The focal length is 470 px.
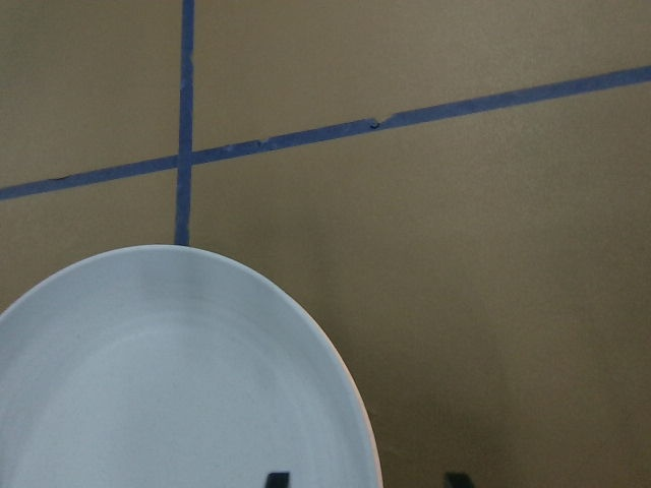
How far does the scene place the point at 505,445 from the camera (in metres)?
0.22

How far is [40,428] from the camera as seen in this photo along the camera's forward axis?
0.24 meters

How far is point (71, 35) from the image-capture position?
386 millimetres

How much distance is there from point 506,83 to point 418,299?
0.14m

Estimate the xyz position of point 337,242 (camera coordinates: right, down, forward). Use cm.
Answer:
(0.6, 0.0, 27.3)

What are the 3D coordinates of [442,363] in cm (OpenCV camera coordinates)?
(5.9, 6.2, 24.1)

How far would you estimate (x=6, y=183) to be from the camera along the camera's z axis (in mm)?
345

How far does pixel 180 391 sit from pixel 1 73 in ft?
1.07

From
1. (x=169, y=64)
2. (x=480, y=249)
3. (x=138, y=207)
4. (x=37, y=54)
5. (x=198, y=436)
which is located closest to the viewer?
(x=198, y=436)

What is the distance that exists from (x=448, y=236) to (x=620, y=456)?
0.13 m

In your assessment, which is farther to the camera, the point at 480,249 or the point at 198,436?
the point at 480,249

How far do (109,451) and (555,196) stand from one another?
26.9 cm

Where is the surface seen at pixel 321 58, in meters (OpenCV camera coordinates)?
(-0.003, -0.126, 0.321)

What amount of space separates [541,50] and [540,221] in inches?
4.42

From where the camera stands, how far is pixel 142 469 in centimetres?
23.0

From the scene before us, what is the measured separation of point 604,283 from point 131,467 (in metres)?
0.25

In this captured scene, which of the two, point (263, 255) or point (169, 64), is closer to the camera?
point (263, 255)

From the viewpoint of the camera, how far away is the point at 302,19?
336 millimetres

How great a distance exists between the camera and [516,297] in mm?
244

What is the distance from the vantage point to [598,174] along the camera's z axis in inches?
10.05

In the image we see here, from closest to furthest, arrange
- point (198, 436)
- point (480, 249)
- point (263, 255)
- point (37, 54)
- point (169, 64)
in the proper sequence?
point (198, 436)
point (480, 249)
point (263, 255)
point (169, 64)
point (37, 54)

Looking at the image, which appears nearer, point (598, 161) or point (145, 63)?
point (598, 161)

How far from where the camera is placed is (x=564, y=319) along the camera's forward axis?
0.775 ft
